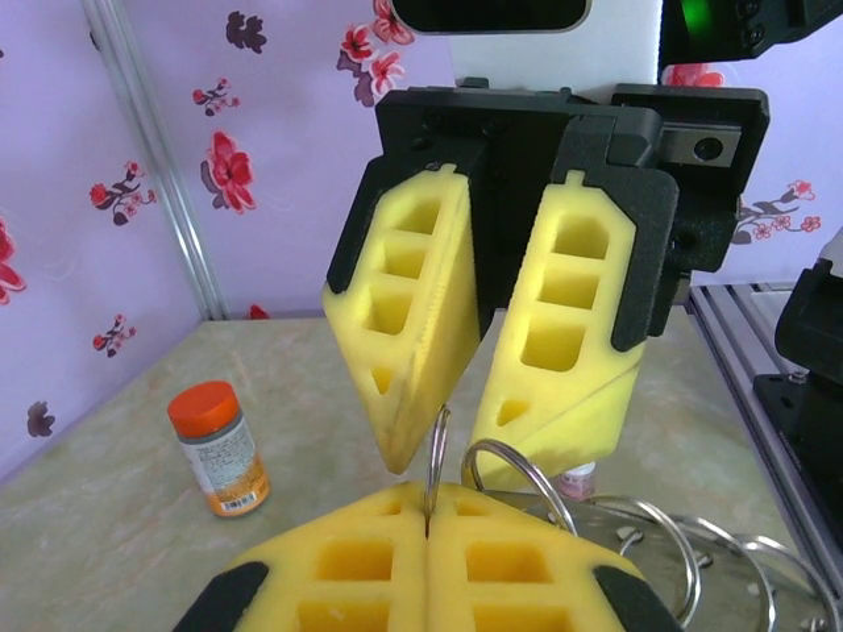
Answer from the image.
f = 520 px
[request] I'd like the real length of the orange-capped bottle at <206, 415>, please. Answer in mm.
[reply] 115 millimetres
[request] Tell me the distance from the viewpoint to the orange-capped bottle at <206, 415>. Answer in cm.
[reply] 39.5 centimetres
